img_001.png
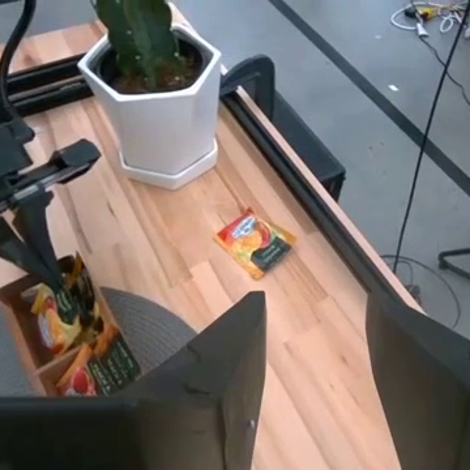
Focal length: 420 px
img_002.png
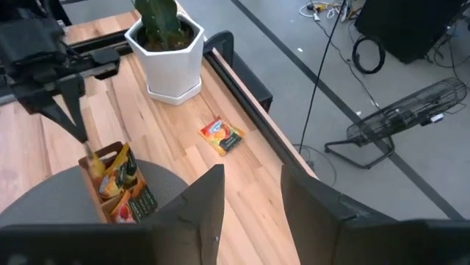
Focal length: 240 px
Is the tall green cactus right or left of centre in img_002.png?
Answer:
Left
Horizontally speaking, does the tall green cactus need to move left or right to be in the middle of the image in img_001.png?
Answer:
Right
